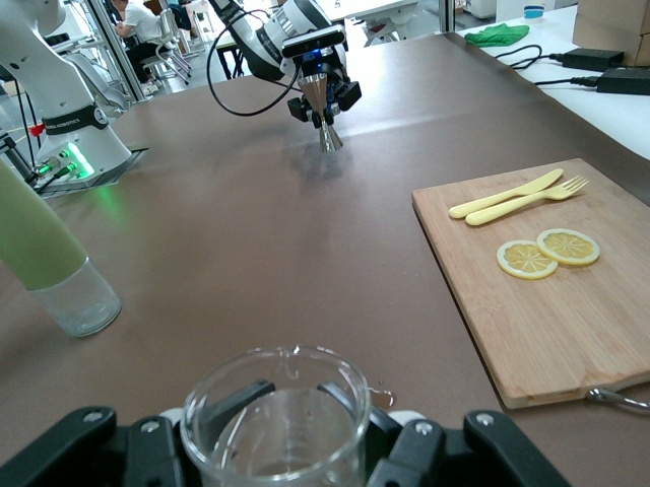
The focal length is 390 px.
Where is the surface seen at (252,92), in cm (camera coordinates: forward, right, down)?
(124.7, -24.0, -48.6)

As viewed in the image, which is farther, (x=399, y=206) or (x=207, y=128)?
(x=207, y=128)

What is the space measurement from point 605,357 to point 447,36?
1.316m

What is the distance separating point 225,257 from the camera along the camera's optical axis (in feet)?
1.831

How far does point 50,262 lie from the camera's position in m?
0.428

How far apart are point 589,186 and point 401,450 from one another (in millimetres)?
512

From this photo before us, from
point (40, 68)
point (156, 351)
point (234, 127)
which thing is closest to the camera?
point (156, 351)

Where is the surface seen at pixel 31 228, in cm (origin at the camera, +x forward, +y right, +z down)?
(40.6, -30.9, -1.7)

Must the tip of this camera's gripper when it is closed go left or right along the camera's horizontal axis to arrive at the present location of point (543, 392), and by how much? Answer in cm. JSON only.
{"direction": "right", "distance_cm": 17.6}

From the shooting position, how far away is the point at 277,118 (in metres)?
1.001

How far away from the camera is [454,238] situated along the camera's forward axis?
46.0 cm

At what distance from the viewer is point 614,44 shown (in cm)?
83.8

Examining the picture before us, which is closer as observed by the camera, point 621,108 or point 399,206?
point 399,206

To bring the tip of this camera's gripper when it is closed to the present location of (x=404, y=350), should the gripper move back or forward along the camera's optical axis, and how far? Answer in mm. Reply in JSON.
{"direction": "forward", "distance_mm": 211}

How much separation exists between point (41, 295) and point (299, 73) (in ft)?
1.557

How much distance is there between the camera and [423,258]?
47.4 centimetres

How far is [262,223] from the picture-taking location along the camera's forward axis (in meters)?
0.611

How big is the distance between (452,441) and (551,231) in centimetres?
39.3

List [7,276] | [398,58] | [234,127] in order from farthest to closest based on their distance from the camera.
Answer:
[398,58]
[234,127]
[7,276]

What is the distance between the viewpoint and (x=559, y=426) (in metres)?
0.293

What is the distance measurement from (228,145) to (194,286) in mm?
490

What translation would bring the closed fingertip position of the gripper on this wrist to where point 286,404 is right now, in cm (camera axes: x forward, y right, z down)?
(-3.2, -0.3, -0.6)

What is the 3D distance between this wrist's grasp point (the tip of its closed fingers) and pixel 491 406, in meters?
0.221

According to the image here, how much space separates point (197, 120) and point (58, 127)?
0.370 metres

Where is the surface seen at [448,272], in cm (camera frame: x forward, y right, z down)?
(42.0, 12.9, 2.9)

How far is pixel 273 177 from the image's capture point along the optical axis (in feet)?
2.398
